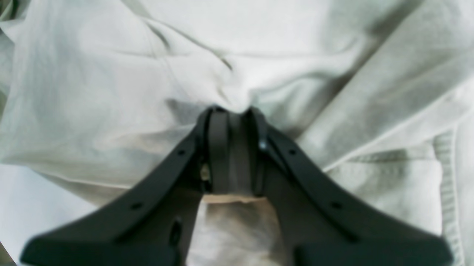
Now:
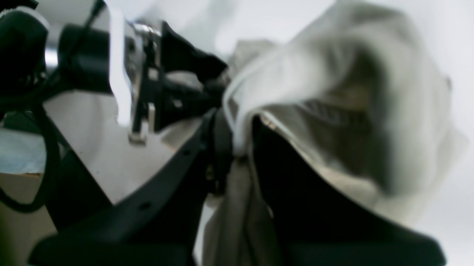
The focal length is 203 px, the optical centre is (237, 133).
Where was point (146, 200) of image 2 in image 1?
on the gripper
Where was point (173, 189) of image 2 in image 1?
on the gripper
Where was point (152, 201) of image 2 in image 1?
on the gripper
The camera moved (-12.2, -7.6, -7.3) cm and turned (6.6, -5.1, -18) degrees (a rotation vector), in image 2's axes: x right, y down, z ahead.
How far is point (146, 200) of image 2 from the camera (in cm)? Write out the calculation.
Match in image 1: it moves with the camera, so can't triangulate
Estimated depth ≈ 6.0 cm
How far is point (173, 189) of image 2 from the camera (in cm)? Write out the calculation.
Match in image 1: it moves with the camera, so can't triangulate
Estimated depth ≈ 6.4 cm
